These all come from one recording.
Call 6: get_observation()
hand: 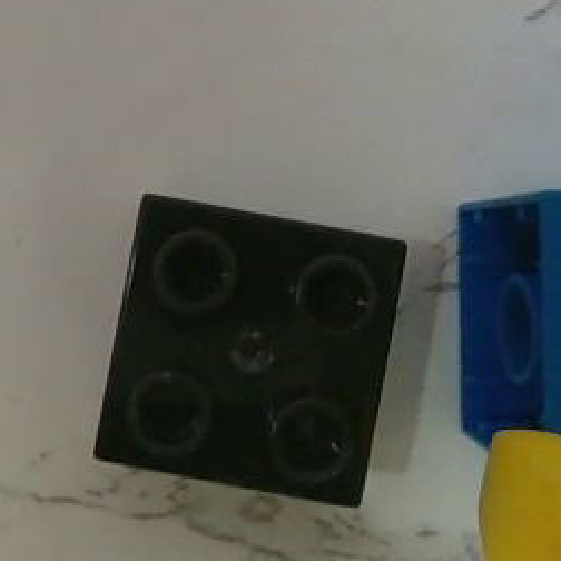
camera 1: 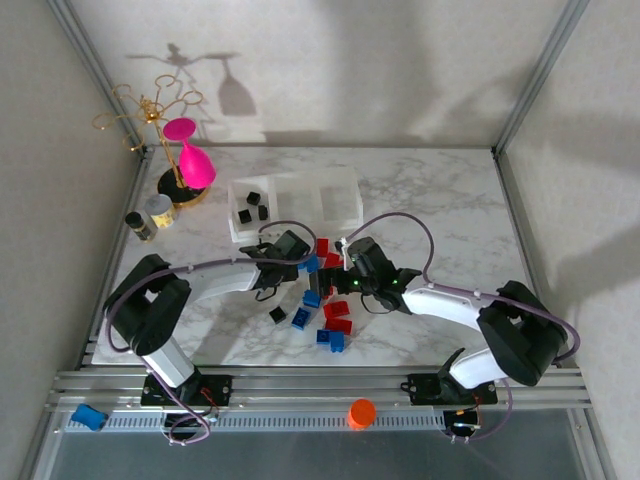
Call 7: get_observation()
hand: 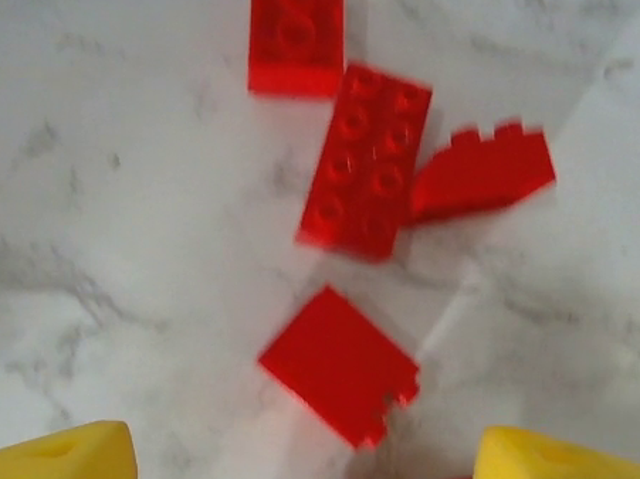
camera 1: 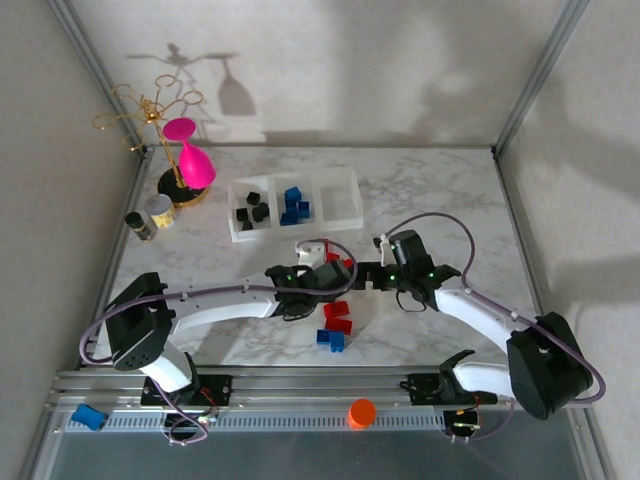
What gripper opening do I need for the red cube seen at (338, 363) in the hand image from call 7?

1.5 in

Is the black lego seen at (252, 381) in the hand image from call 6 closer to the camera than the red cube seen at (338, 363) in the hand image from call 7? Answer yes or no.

Yes

